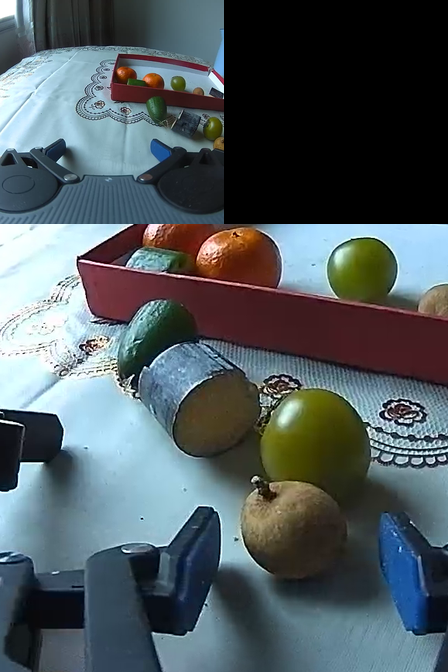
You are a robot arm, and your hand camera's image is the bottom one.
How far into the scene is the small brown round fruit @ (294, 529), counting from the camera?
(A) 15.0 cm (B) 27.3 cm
A

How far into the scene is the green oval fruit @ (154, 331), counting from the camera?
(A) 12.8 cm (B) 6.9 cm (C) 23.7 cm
C

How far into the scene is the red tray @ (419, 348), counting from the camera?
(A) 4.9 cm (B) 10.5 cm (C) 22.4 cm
C

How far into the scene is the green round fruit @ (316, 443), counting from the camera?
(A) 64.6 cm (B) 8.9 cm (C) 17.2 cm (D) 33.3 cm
C

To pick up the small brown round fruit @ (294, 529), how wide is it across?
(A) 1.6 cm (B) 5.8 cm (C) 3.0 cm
C

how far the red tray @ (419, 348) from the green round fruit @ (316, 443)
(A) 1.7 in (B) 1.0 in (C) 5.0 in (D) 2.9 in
D

